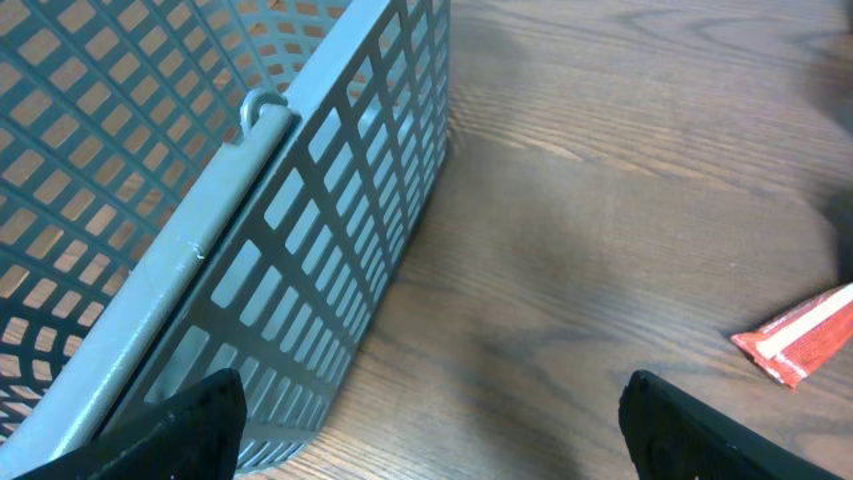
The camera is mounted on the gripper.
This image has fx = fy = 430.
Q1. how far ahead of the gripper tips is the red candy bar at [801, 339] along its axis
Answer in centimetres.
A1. That'd be 20.5 centimetres.

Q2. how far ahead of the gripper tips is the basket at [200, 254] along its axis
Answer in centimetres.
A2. That'd be 3.3 centimetres.

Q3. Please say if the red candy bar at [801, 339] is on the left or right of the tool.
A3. The red candy bar at [801, 339]? right.

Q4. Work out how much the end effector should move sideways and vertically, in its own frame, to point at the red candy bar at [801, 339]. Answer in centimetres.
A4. It's 29.9 centimetres right and 15.1 centimetres down in the gripper's frame.

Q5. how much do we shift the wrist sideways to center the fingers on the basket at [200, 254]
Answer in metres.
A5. Best guess: 0.062 metres left.

